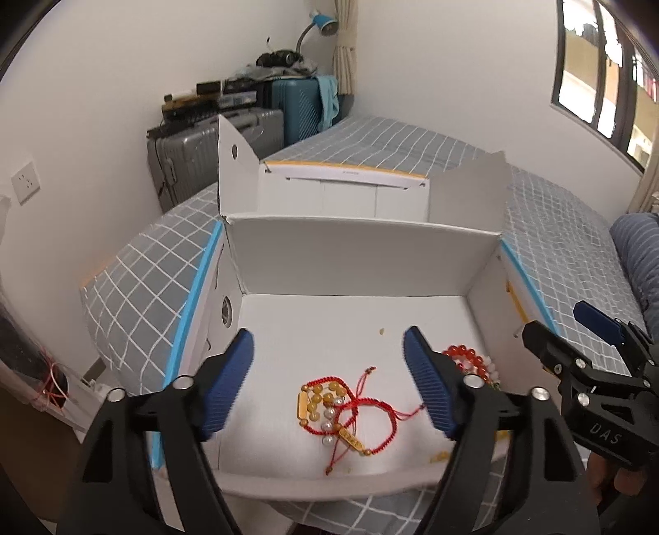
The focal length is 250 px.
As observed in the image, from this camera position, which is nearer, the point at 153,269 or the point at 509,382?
the point at 509,382

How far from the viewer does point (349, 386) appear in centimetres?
24.8

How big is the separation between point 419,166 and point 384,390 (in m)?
0.783

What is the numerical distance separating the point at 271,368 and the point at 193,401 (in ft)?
0.660

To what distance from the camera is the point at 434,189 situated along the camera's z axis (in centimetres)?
46.5

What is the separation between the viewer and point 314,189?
1.511 feet

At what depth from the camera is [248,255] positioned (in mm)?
273

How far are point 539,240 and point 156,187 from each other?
123.0cm

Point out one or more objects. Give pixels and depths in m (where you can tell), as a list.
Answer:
- white box [358,243]: 0.271 m
- red cord bracelets [338,408]

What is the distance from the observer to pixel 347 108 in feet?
3.780

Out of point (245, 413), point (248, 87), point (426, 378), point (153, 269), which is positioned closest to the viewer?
point (426, 378)

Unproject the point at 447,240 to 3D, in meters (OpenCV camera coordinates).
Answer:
(0.141, -0.035, 0.272)

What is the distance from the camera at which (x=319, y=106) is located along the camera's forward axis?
91.0 cm

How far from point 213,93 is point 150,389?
2.816 ft

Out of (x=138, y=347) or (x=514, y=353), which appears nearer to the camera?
(x=514, y=353)

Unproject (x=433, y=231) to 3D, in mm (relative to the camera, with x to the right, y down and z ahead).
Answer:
(117, -43, 263)

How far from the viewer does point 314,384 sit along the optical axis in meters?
0.242

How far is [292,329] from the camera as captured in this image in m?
0.292
